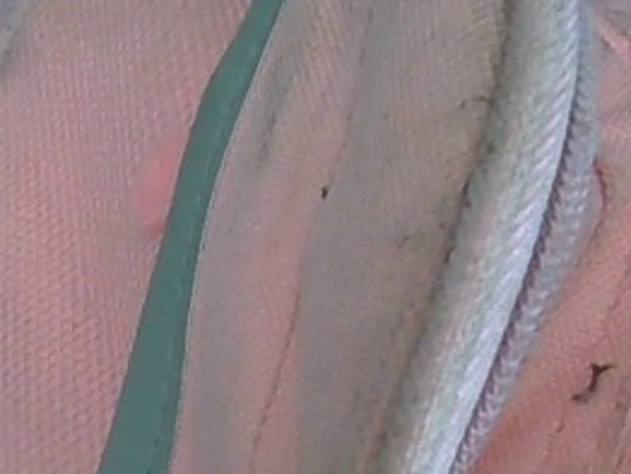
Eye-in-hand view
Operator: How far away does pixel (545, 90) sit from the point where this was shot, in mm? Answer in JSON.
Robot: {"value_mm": 87}
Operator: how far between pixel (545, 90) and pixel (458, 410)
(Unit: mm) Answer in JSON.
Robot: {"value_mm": 30}
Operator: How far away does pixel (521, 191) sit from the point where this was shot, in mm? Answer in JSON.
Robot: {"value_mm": 83}
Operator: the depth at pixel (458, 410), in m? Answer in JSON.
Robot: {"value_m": 0.076}
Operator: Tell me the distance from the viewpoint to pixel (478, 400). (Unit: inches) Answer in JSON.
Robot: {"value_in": 3.1}
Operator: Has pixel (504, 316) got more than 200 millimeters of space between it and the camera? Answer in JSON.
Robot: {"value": false}
